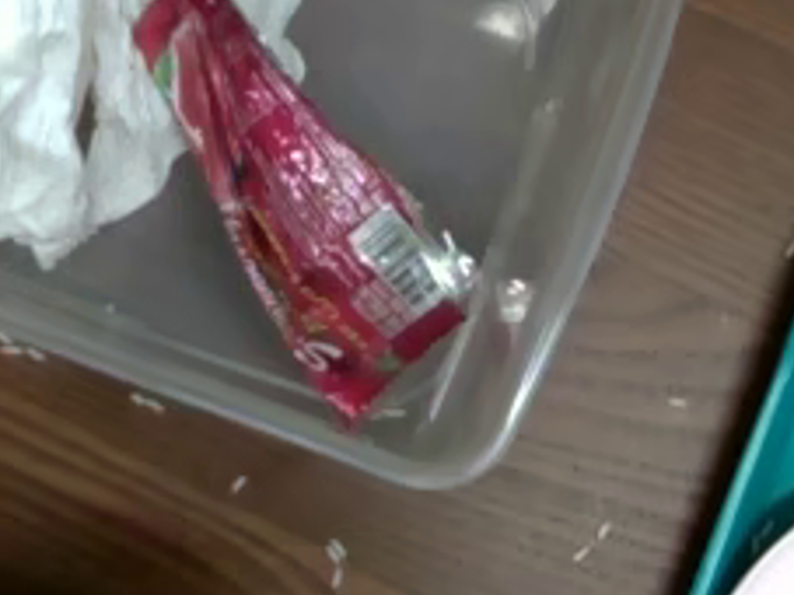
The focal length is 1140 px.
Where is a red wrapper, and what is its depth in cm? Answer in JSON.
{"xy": [362, 281], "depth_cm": 34.3}
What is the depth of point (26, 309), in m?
0.354
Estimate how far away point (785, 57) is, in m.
0.380
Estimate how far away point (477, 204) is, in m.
0.367
